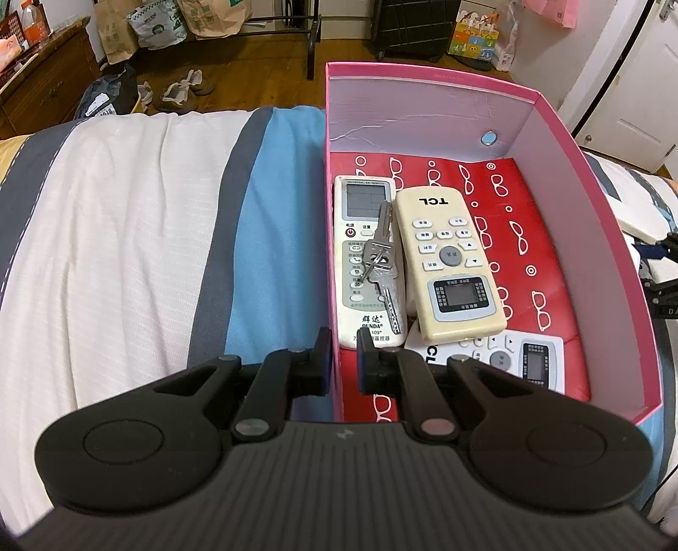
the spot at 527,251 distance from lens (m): 0.25
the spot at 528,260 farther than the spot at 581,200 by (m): 0.04
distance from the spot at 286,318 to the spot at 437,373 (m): 0.16
